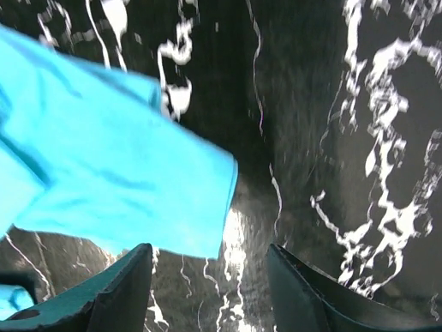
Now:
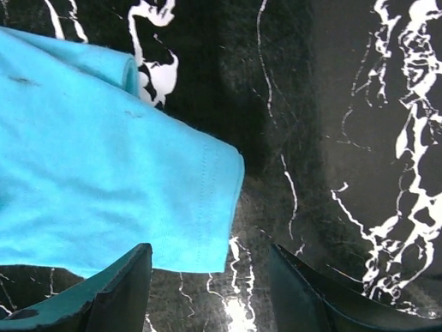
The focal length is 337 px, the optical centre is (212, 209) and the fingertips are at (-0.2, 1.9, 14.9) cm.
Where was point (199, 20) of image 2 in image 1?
[210, 58]
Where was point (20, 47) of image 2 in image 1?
[78, 71]
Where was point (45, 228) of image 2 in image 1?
[81, 206]
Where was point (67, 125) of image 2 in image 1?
[105, 129]
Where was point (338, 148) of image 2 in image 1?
[317, 162]
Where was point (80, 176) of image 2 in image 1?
[111, 168]
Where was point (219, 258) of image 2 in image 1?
[214, 245]
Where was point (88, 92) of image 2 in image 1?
[123, 105]
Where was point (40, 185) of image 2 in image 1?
[81, 173]
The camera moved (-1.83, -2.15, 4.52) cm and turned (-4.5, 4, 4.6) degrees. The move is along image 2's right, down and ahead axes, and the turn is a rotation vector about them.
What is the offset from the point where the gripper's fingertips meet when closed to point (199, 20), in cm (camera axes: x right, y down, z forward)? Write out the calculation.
Same point in image 1: (210, 58)
Lens distortion: small
Corrected for the turn = (210, 58) rotated by (4.5, -4, -4.6) degrees = (172, 26)
Disparity in x = 172 - 199 = -27 px
Pixels from centre = 172 - 212 = -40 px
Depth = (focal length · move right - pixels from centre · move ahead) / disparity = (337 · (-1.83) - (-40) · 4.52) / (-27) = (-616.71 - (-180.8)) / (-27) = -435.91 / (-27) = 16.1 cm
Right of the camera = (x - centre x) · depth / focal length = (199 - 212) · 16.1 / 337 = -0.6 cm
Down from the camera = (y - centre y) · depth / focal length = (20 - 209) · 16.1 / 337 = -9.0 cm
From the fingertips = (right, down, depth) - fingertips = (-0.6, -9.0, 16.1) - (-0.2, 1.9, 14.9) = (-0.4, -10.9, 1.2) cm
Between the fingers? no
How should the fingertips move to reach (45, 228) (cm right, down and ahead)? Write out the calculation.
Same point in image 1: (81, 206)
Lens distortion: small
Corrected for the turn = (81, 206) rotated by (4.5, -4, -4.6) degrees = (52, 191)
Disparity in y = 191 - 228 = -37 px
Pixels from centre = 191 - 209 = -18 px
Depth = (focal length · move down - pixels from centre · move ahead) / disparity = (337 · (-2.15) - (-18) · 4.52) / (-37) = (-724.55 - (-81.36)) / (-37) = -643.19 / (-37) = 17.4 cm
Right of the camera = (x - centre x) · depth / focal length = (45 - 212) · 17.4 / 337 = -8.6 cm
Down from the camera = (y - centre y) · depth / focal length = (228 - 209) · 17.4 / 337 = 1.0 cm
From the fingertips = (right, down, depth) - fingertips = (-8.6, 1.0, 17.4) - (-0.2, 1.9, 14.9) = (-8.4, -0.9, 2.5) cm
Between the fingers? no
